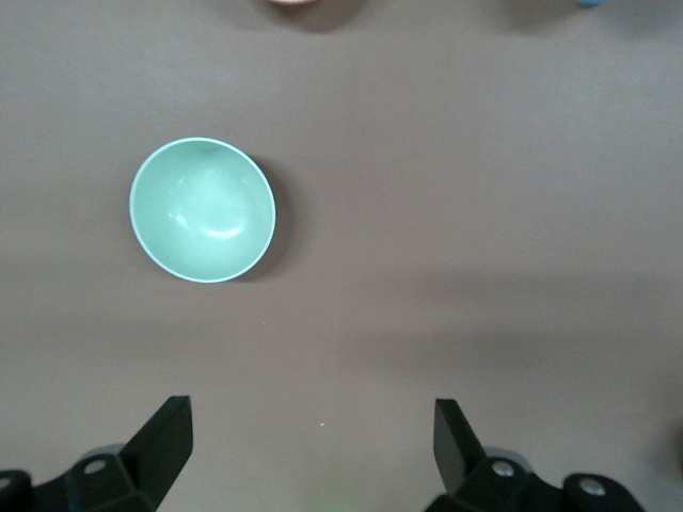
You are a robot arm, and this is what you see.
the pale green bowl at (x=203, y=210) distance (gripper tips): 318 mm.
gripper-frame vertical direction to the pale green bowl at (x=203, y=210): Up.
